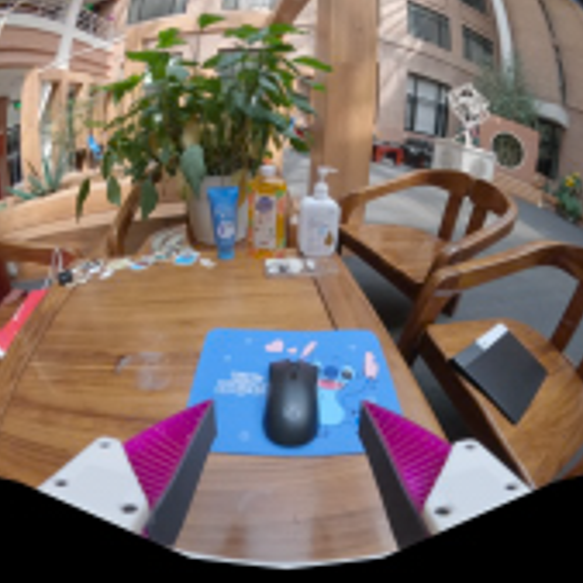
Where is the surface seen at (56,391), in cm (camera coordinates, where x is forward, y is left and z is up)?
(30.6, 32.8, -13.9)

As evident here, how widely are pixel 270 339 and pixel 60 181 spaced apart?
10.400 ft

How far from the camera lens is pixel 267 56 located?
78.6 cm

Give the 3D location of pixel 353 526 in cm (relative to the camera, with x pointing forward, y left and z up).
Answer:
(21.3, -5.9, -21.9)

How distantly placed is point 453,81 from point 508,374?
8.93 metres

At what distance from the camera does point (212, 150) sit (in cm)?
94.6

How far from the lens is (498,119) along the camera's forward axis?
552.1cm

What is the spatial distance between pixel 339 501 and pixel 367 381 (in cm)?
17.0

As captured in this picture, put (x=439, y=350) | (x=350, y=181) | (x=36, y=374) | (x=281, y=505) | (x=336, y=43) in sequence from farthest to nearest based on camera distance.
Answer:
1. (x=350, y=181)
2. (x=336, y=43)
3. (x=439, y=350)
4. (x=36, y=374)
5. (x=281, y=505)

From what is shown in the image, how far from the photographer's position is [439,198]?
4037 mm

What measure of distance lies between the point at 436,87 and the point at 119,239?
864.9 cm

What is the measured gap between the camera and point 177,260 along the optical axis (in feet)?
2.11

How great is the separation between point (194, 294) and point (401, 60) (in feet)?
27.01

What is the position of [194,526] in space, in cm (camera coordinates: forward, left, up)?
(20.3, 8.8, -21.6)

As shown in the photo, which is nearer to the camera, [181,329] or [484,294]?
[181,329]

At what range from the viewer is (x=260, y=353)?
41.2cm

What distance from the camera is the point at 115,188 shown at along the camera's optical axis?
3.303 feet

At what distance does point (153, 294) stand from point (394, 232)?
1123 mm

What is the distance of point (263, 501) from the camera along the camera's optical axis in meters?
0.23

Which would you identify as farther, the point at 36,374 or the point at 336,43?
the point at 336,43

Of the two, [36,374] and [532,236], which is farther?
[532,236]

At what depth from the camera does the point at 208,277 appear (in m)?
0.59

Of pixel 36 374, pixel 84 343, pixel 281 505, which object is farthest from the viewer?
pixel 84 343
